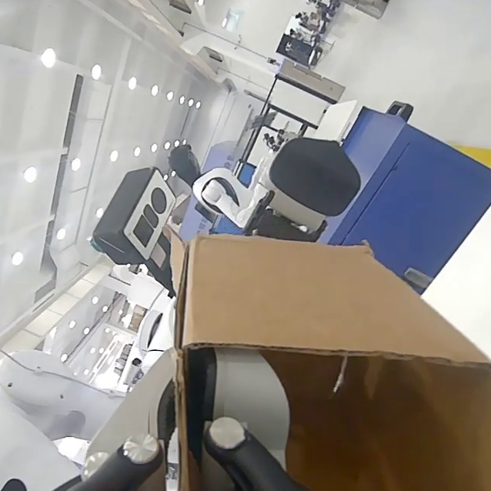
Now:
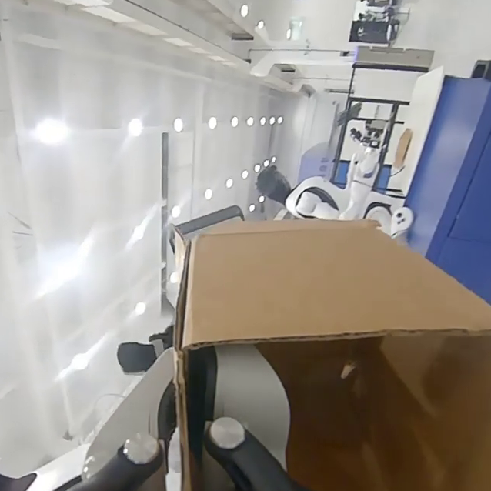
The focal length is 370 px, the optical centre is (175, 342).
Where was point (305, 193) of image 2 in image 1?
[212, 181]
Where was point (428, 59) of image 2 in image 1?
[338, 93]
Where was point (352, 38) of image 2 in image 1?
[280, 49]
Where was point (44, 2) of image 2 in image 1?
out of view
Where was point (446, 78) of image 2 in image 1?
[364, 108]
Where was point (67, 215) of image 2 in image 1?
out of view
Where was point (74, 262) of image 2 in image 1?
out of view
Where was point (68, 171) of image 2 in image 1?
out of view
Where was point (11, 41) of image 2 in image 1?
out of view
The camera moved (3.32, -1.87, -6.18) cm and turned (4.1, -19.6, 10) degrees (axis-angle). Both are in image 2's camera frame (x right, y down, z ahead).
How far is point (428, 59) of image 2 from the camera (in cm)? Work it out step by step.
Match in image 1: (338, 93)
Lens distortion: too large to triangulate
Estimated depth ~ 389.2 cm
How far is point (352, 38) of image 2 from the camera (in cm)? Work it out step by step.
Match in image 1: (280, 49)
Lens distortion: too large to triangulate
Estimated depth ~ 511.2 cm
